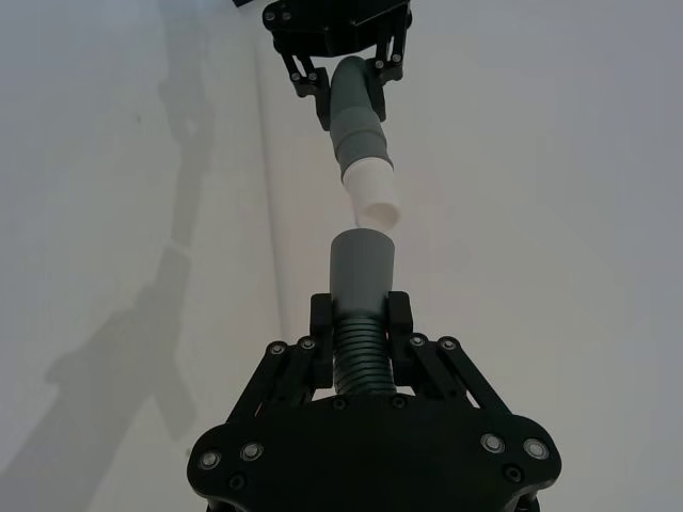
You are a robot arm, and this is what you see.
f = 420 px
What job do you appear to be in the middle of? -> I seem to be lining up two tubular parts so one can be joined to the other.
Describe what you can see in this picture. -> Two black grippers hold grey tubular pieces end to end, one with a white tip and one with a ribbed section, against a plain pale background with shadows on the left.
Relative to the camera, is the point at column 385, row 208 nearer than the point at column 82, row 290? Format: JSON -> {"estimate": true}
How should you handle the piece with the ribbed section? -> Grip it firmly but gently by its smooth end and keep it straight, so that the ribbed part isn't crushed or bent.
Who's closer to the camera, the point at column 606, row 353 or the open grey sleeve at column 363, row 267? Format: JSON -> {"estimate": "open grey sleeve at column 363, row 267"}
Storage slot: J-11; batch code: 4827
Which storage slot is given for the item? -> The storage slot given is J-11.
